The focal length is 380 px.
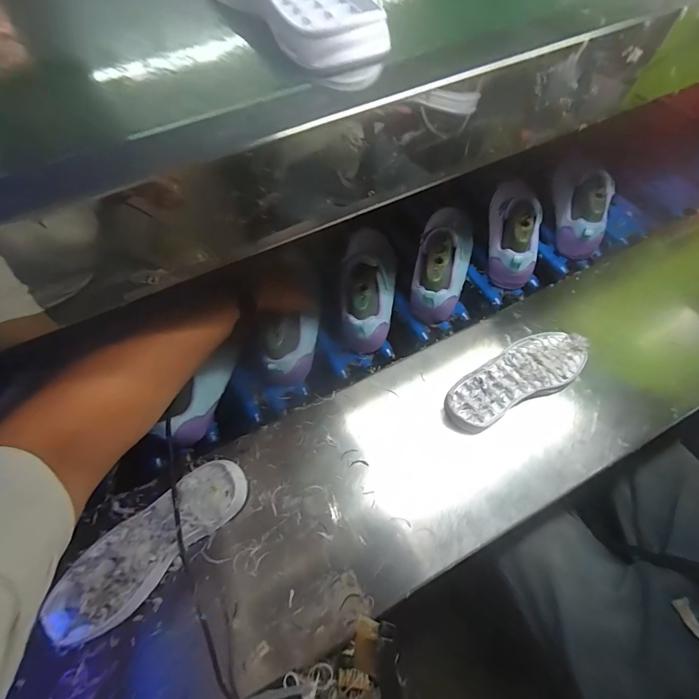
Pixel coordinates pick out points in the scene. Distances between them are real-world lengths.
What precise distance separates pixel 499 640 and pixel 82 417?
95.0 centimetres

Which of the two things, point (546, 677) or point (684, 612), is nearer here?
point (684, 612)

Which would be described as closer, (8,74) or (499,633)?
(8,74)

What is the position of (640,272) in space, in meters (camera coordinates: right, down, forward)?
(0.657, -0.174, 0.860)

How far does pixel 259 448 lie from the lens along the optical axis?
0.477 metres

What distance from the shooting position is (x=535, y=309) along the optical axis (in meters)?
0.582

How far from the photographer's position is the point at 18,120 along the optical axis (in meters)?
0.417

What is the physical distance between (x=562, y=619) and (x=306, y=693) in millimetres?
325

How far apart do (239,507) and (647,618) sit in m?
0.499

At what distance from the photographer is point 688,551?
1.769 feet

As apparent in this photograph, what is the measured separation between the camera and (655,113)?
33.68 inches

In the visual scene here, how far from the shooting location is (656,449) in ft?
2.037

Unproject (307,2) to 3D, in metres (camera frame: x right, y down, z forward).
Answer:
(-0.034, -0.284, 0.311)

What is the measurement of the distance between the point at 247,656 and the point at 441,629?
695 mm

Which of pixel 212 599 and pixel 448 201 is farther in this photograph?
pixel 448 201

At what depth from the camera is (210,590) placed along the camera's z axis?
0.402 meters

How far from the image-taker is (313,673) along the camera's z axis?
0.371 meters

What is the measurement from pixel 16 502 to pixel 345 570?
0.991 ft

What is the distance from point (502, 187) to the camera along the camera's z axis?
27.28 inches

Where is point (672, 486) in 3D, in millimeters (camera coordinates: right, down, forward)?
(498, 211, 587)

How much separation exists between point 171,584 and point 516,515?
0.386 meters

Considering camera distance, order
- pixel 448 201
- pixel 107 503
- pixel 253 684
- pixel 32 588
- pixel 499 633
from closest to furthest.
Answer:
pixel 32 588 < pixel 253 684 < pixel 107 503 < pixel 448 201 < pixel 499 633

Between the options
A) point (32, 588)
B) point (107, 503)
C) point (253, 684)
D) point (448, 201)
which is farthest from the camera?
point (448, 201)
